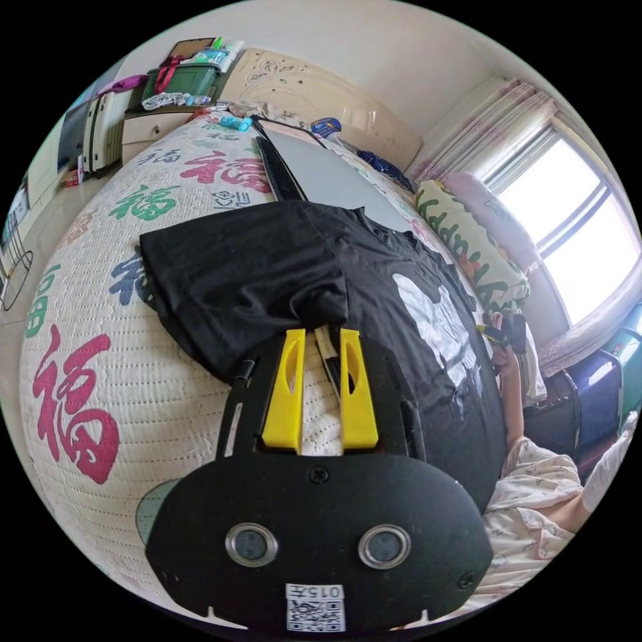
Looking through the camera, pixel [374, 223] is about 350 mm away.
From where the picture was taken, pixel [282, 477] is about 44 mm away.
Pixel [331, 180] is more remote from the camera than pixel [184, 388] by 295 mm.
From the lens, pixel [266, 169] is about 278 mm away.
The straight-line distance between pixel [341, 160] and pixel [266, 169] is 654 mm.
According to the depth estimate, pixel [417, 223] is 665 mm from the camera.
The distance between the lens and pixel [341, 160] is 674 mm.
